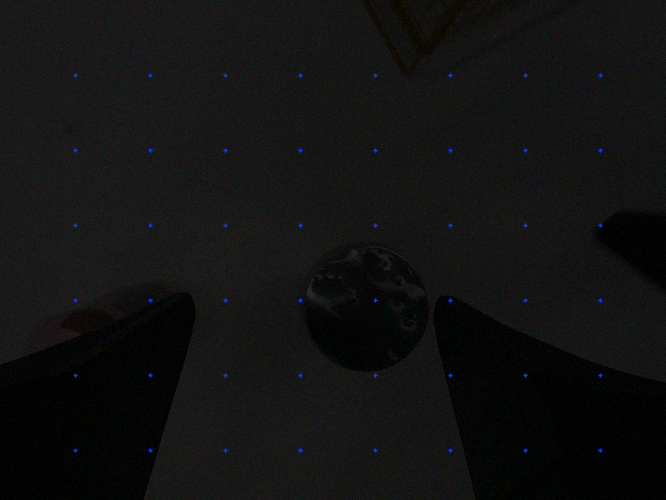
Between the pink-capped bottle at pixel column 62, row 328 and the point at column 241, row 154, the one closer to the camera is the pink-capped bottle at pixel column 62, row 328.
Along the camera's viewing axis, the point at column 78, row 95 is 308mm out.
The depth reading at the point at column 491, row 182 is 339mm.
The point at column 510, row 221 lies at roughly 340mm from the camera.
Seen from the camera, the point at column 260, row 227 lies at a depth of 321mm.
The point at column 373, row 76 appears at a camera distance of 330mm.
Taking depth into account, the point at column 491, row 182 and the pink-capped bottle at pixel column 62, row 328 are 319mm apart.
